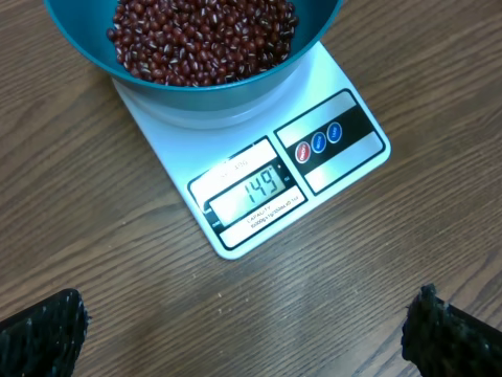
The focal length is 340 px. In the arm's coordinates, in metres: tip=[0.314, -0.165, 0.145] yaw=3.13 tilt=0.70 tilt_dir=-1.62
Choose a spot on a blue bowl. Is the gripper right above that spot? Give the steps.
Blue bowl: pixel (82, 16)
Where the gripper would land: (244, 288)
Offset right in the image ≈ -0.101 m
Offset up in the image ≈ 0.158 m
Image right, in the arm's axes = (cos(yaw), sin(yaw)) = (cos(3.13), sin(3.13)) = (-1.000, 0.012)
Image up, in the arm's axes = (-sin(yaw), cos(yaw)) = (-0.012, -1.000)
Move = offset right × image right + offset up × image up = -0.101 × (-1.000, 0.012) + 0.158 × (-0.012, -1.000) = (0.099, -0.159) m
Goal = tip + move = (0.314, -0.165) + (0.099, -0.159) = (0.413, -0.324) m
Distance to move = √(0.099² + (-0.159)²) = 0.187 m
Lined up (within 0.02 m)? 0.187 ≥ 0.02, so no
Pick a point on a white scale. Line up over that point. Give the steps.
White scale: pixel (284, 148)
Where the gripper would land: (244, 288)
Offset right in the image ≈ 0.028 m
Offset up in the image ≈ 0.098 m
Image right, in the arm's axes = (cos(yaw), sin(yaw)) = (cos(3.13), sin(3.13)) = (-1.000, 0.012)
Image up, in the arm's axes = (-sin(yaw), cos(yaw)) = (-0.012, -1.000)
Move = offset right × image right + offset up × image up = 0.028 × (-1.000, 0.012) + 0.098 × (-0.012, -1.000) = (-0.029, -0.098) m
Goal = tip + move = (0.314, -0.165) + (-0.029, -0.098) = (0.285, -0.263) m
Distance to move = √((-0.029)² + (-0.098)²) = 0.102 m
Lined up before moving (within 0.02 m)? 0.102 ≥ 0.02, so no
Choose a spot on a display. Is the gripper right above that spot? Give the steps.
Display: pixel (261, 186)
Where the gripper would land: (244, 288)
Offset right in the image ≈ 0.011 m
Offset up in the image ≈ 0.070 m
Image right, in the arm's axes = (cos(yaw), sin(yaw)) = (cos(3.13), sin(3.13)) = (-1.000, 0.012)
Image up, in the arm's axes = (-sin(yaw), cos(yaw)) = (-0.012, -1.000)
Move = offset right × image right + offset up × image up = 0.011 × (-1.000, 0.012) + 0.070 × (-0.012, -1.000) = (-0.012, -0.070) m
Goal = tip + move = (0.314, -0.165) + (-0.012, -0.070) = (0.302, -0.235) m
Distance to move = √((-0.012)² + (-0.070)²) = 0.071 m
Lined up (within 0.02 m)? 0.071 ≥ 0.02, so no
